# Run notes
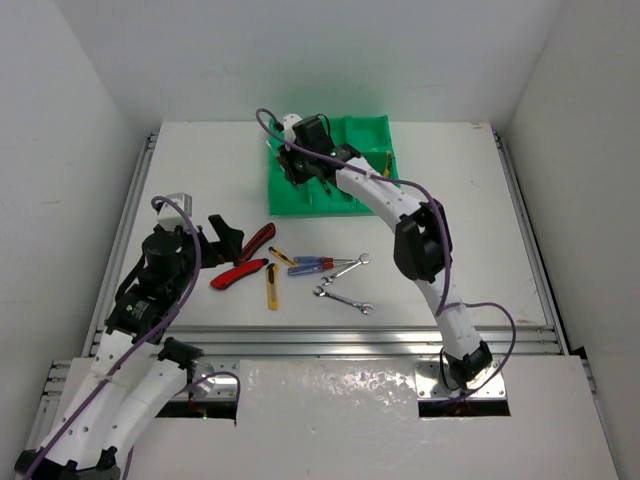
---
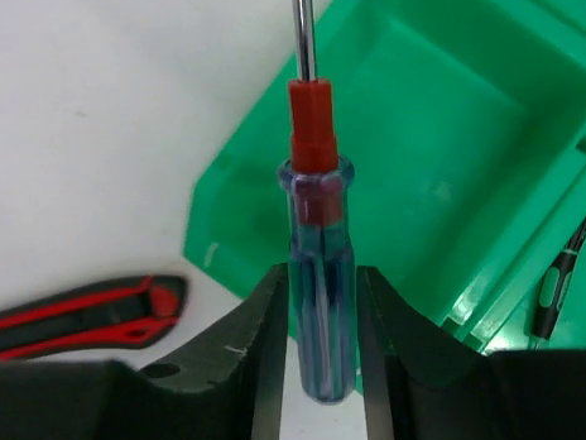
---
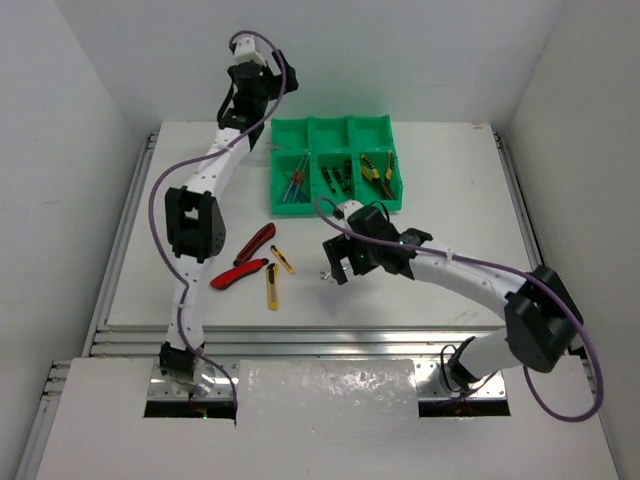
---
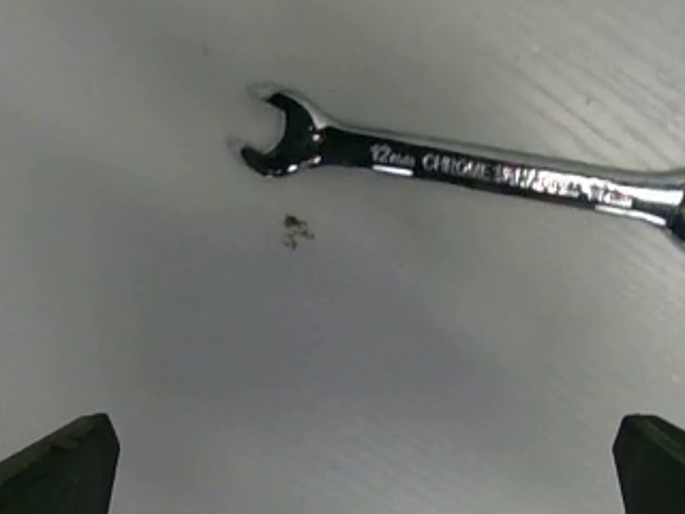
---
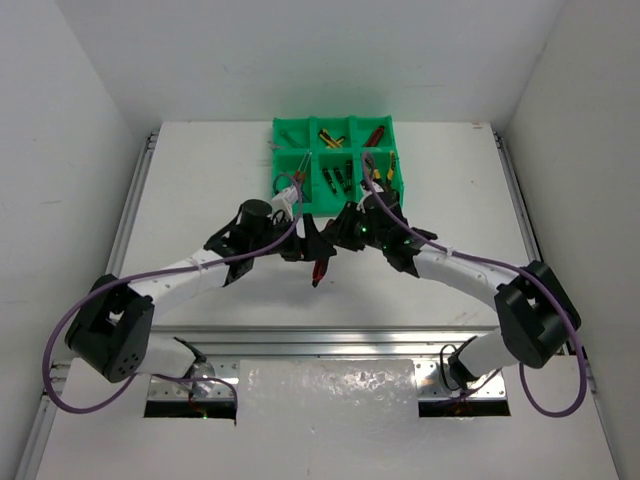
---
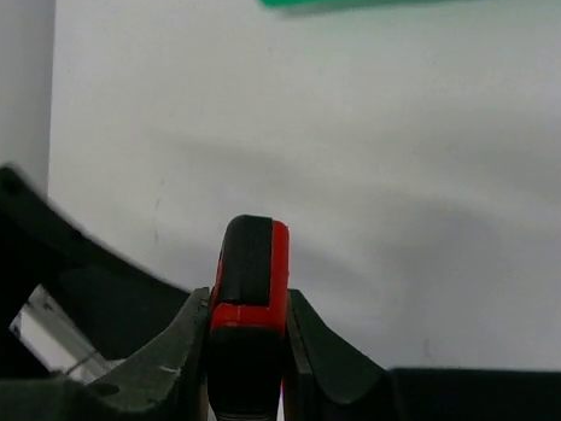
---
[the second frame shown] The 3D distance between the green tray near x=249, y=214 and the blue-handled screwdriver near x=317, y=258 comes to 122 millimetres.
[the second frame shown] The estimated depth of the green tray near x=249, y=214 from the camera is 252 millimetres.
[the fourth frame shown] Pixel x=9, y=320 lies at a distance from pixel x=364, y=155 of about 119 millimetres.
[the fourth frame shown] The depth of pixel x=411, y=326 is 237 millimetres.
